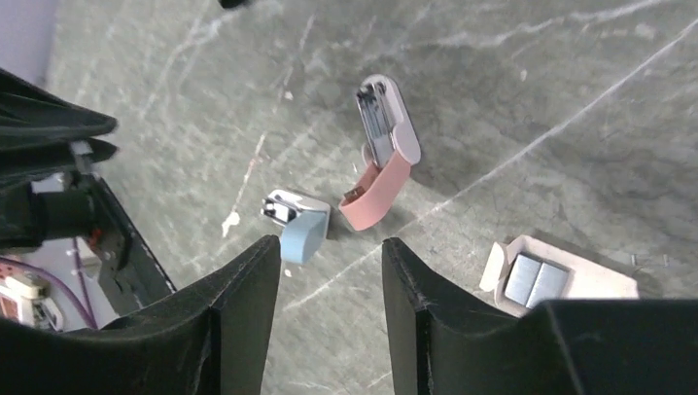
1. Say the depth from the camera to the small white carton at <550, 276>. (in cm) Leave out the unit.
21.7
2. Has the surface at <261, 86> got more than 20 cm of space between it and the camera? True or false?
true
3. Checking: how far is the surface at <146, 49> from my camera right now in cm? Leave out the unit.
46.7
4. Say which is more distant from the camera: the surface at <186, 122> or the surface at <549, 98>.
surface at <186, 122>
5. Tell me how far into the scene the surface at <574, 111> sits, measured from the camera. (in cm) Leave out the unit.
21.0
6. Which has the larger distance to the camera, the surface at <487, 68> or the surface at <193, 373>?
surface at <487, 68>
